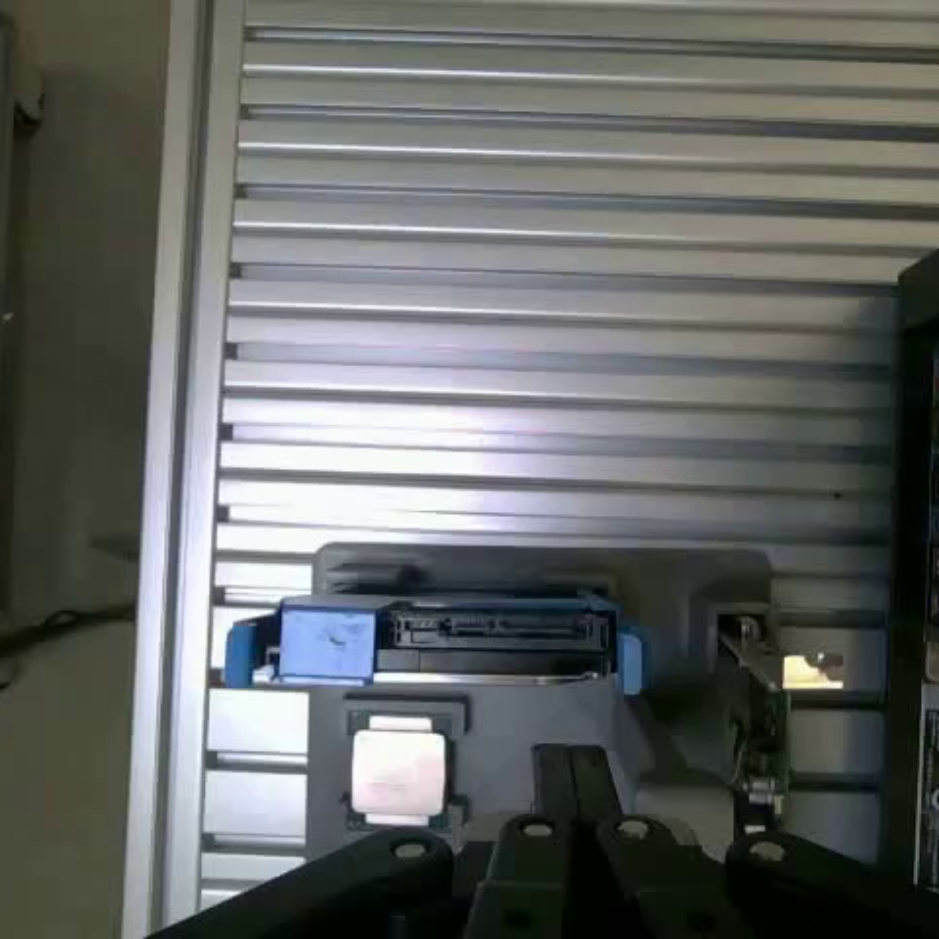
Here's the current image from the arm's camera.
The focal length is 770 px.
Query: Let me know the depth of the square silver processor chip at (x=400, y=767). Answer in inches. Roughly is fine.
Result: about 14 in
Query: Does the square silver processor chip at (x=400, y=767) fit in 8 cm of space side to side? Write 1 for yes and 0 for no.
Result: 1
